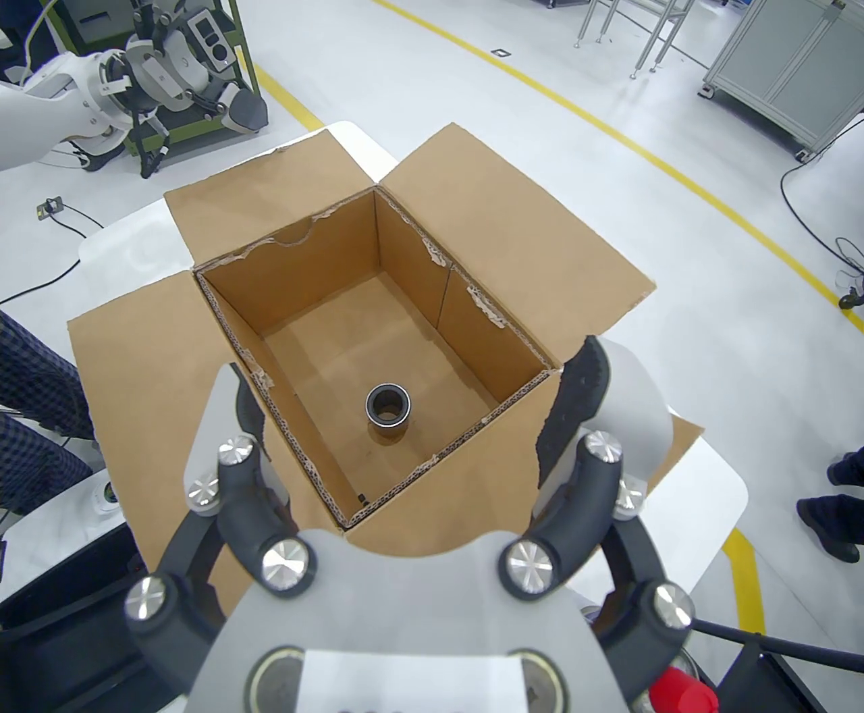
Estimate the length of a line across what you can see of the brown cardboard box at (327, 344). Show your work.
Real span ~ 47.4 cm
Edges: (75, 357), (601, 332)
Apparent span = sqrt((601 - 75)**2 + (357 - 332)**2) = 527 px
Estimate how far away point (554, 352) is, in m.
0.297
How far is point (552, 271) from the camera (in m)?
0.317
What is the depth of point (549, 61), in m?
2.256
